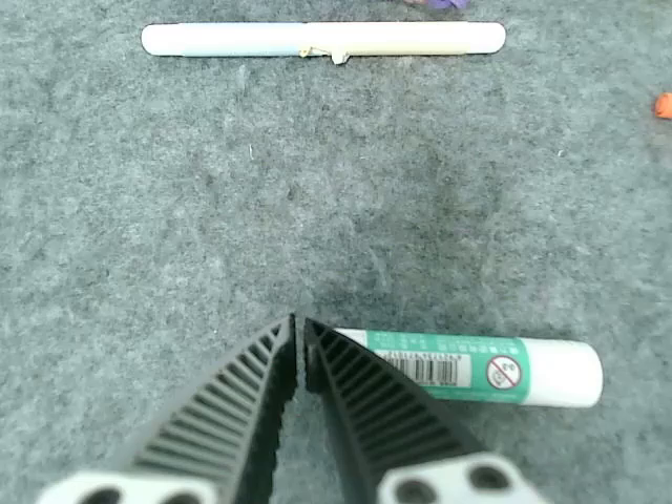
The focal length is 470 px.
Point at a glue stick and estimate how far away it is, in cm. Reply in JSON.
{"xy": [473, 370], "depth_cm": 13.6}
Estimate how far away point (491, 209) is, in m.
0.17
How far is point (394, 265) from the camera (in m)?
0.16
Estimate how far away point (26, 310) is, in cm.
15.5
